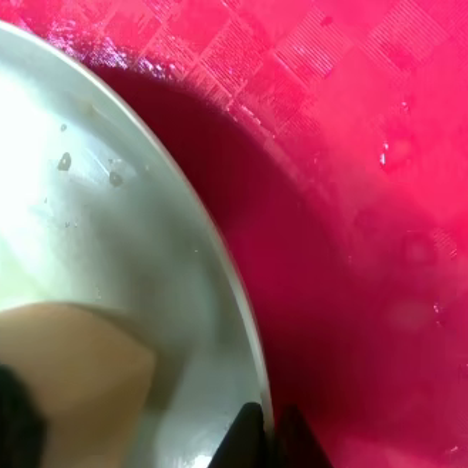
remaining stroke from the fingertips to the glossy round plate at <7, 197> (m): 0.045
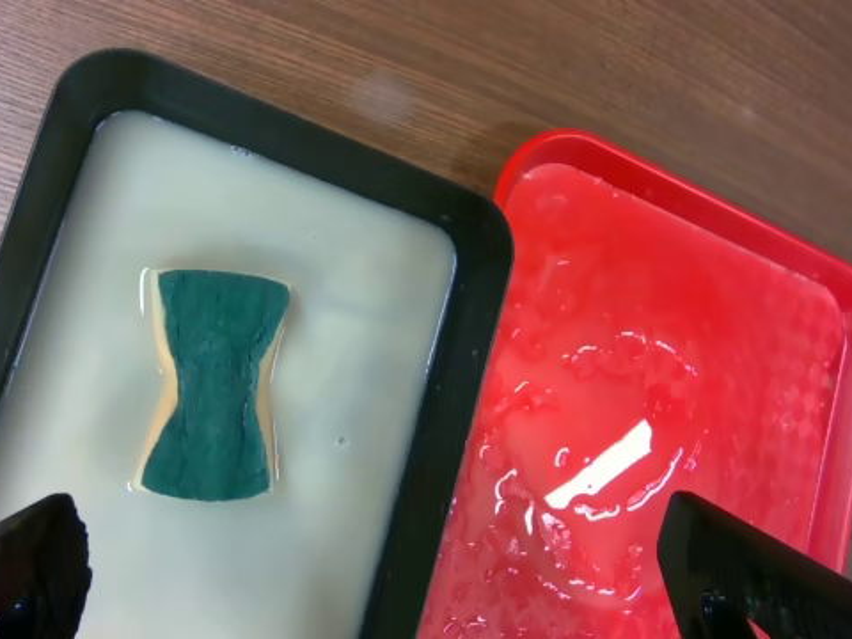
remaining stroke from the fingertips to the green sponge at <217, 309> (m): 0.127
